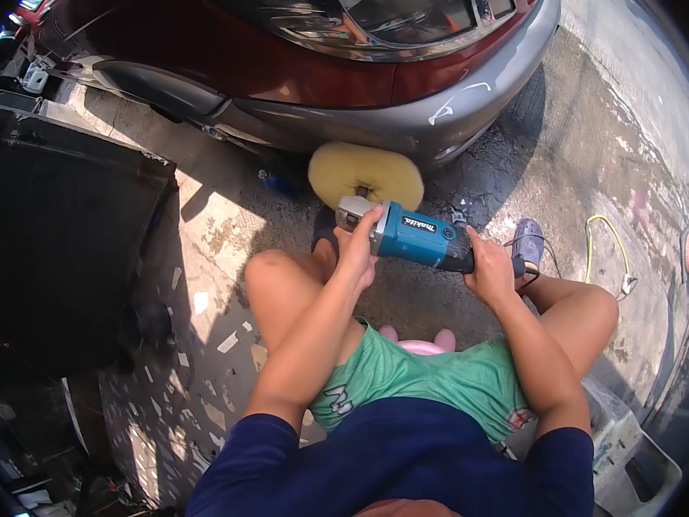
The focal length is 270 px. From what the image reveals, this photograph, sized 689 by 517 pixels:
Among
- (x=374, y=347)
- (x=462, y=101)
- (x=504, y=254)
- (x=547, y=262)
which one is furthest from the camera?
(x=547, y=262)

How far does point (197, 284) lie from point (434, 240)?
3.556 feet

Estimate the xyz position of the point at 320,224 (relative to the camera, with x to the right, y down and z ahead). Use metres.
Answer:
(-0.083, -0.120, 0.924)

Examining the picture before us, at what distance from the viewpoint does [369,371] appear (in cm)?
45.4

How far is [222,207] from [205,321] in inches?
21.16

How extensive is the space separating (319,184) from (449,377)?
1.541ft

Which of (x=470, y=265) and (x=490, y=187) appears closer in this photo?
(x=470, y=265)

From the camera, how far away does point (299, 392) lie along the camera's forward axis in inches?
14.00

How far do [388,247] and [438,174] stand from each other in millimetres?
528

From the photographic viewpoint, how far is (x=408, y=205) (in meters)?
0.512

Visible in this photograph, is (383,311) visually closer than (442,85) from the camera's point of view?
No

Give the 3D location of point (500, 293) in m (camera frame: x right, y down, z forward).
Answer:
(0.270, 0.060, 0.400)

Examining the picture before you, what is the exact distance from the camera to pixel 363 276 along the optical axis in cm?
43.6

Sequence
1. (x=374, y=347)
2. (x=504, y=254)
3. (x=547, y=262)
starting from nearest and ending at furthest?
1. (x=504, y=254)
2. (x=374, y=347)
3. (x=547, y=262)

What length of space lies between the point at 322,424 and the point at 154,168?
1.330 m

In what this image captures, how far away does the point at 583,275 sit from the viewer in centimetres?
70.4

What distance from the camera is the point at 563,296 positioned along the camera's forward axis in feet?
1.386

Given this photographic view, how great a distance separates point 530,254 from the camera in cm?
68.9

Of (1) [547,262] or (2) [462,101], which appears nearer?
(2) [462,101]

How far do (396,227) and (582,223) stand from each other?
90.7 centimetres

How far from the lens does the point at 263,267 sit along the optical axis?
1.458ft

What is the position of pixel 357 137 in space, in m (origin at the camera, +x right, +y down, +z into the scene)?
(0.024, -0.206, 0.421)

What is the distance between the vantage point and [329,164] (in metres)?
0.490
